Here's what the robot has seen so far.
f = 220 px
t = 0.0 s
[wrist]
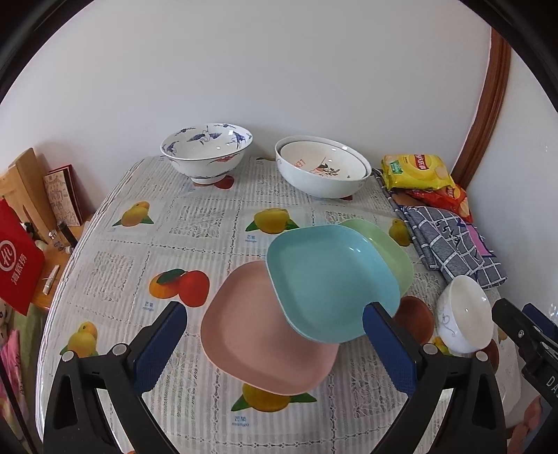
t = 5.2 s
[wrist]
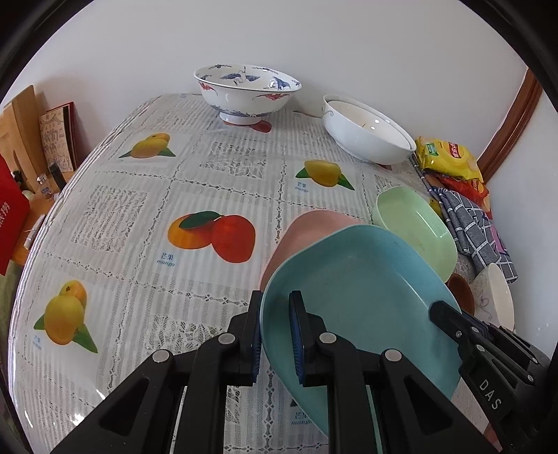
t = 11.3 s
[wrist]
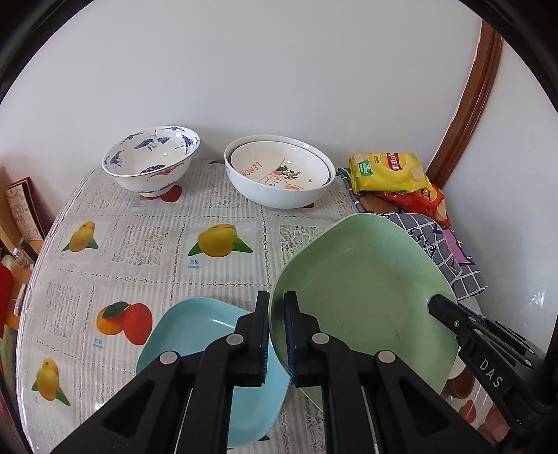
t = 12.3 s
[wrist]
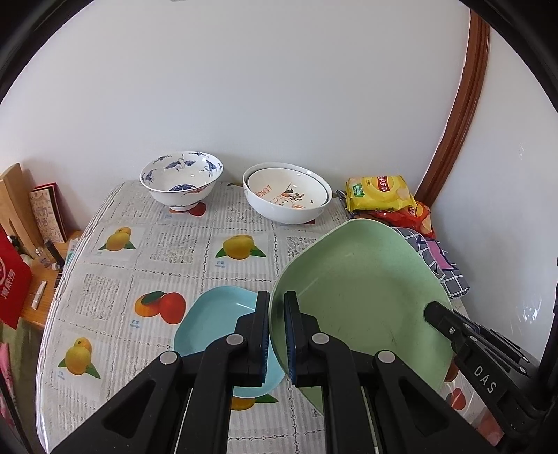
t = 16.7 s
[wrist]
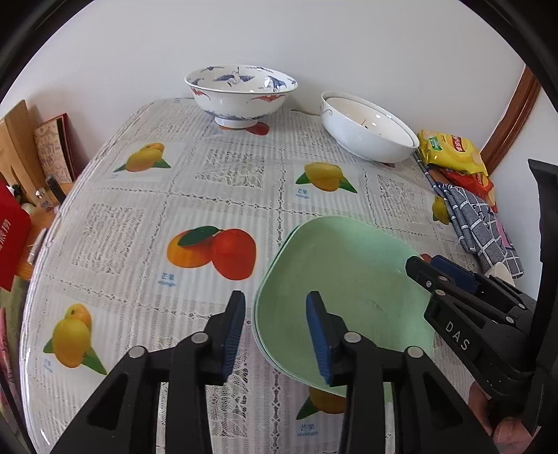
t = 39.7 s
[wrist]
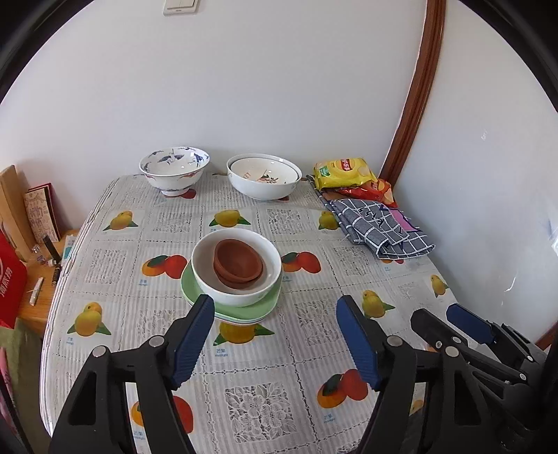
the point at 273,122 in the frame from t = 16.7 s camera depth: 13.3 in
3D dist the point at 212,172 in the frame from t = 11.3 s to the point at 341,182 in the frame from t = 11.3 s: 11.1 in
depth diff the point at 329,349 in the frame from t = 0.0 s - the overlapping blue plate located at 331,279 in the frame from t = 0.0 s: -1.7 in
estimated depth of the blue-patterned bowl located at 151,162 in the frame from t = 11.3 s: 14.0 in
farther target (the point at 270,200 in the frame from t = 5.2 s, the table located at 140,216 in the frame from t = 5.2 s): The point at 270,200 in the frame from t = 5.2 s
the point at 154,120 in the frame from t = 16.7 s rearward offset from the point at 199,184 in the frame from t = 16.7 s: 2.5 in
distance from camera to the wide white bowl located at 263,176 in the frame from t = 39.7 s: 23.5 in
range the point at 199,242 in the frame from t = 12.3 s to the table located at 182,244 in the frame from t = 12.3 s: 1.4 in
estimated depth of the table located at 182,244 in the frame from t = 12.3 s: 14.3 in
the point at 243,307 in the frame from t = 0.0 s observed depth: 9.2 in
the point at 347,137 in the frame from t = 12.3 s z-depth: 19.6 in
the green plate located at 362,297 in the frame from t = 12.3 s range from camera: 6.0 in
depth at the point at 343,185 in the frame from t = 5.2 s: 10.9 in
